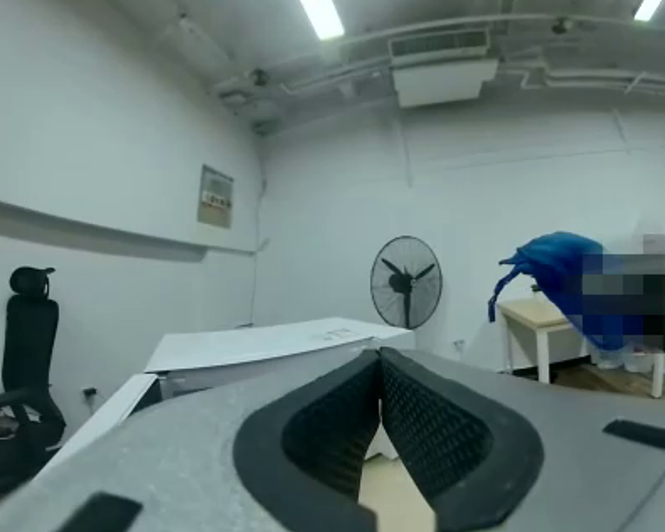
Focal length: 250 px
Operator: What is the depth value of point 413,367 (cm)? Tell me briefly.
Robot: The range from the camera to point 413,367 is 9.3 cm.
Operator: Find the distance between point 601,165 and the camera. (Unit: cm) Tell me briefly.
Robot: Seen from the camera, point 601,165 lies at a depth of 162.6 cm.
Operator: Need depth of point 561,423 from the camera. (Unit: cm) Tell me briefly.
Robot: In camera coordinates, point 561,423 has a depth of 4.6 cm.
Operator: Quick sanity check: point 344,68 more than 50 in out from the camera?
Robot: Yes
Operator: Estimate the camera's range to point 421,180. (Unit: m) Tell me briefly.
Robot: Looking through the camera, point 421,180 is about 2.364 m away.
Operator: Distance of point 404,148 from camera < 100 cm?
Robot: No
